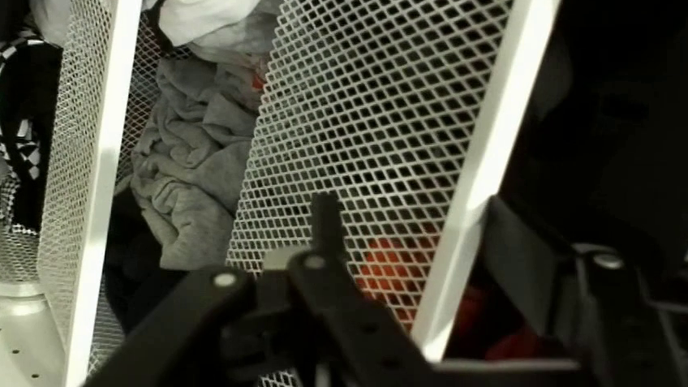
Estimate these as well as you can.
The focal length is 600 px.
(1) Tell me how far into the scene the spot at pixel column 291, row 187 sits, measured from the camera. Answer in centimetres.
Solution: 24.1 cm from the camera.
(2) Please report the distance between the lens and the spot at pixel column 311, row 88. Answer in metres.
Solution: The camera is 0.235 m from the spot at pixel column 311, row 88.
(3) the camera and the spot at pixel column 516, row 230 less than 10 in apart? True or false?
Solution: true
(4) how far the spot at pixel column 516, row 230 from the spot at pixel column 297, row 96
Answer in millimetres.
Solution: Estimated: 121 mm.
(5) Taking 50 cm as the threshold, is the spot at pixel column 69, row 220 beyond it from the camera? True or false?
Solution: false
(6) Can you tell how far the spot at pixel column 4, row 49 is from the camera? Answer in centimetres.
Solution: Its depth is about 40.2 cm.
